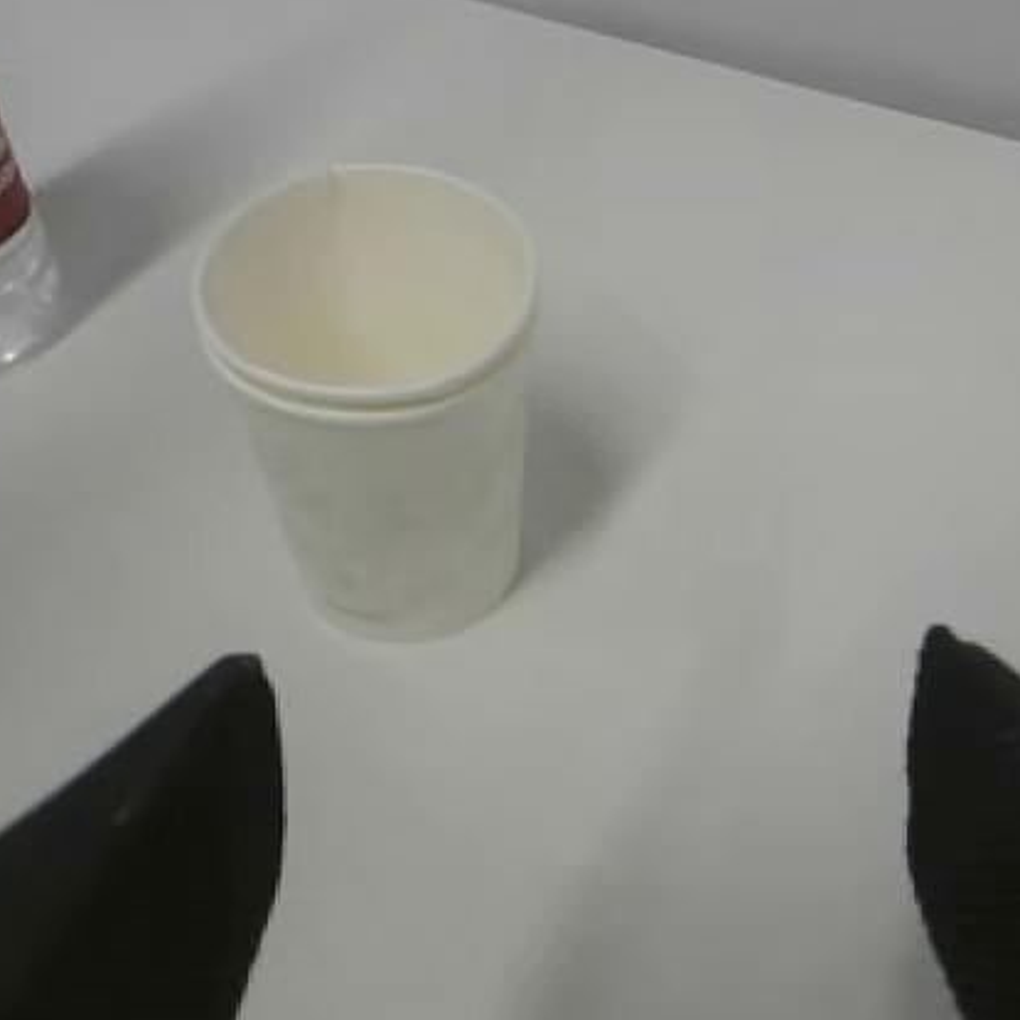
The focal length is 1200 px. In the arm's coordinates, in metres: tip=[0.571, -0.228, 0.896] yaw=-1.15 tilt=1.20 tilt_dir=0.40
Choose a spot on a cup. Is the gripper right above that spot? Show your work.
Cup: pixel (374, 401)
Where the gripper would land: below the picture
Gap right in the picture ≈ -0.035 m
Gap up in the picture ≈ 0.089 m
Picture right, in the arm's axes = (cos(yaw), sin(yaw)) = (cos(-1.15), sin(-1.15)) = (0.408, -0.913)
Picture up, in the arm's axes = (-sin(yaw), cos(yaw)) = (0.913, 0.408)
Move = gap right × picture right + gap up × picture up = -0.035 × (0.408, -0.913) + 0.089 × (0.913, 0.408) = (0.067, 0.068) m
Goal = tip + move = (0.571, -0.228) + (0.067, 0.068) = (0.638, -0.160) m
Length of the move = √(0.067² + 0.068²) = 0.095 m
Lined up (within 0.02 m)? 0.095 ≥ 0.02, so no
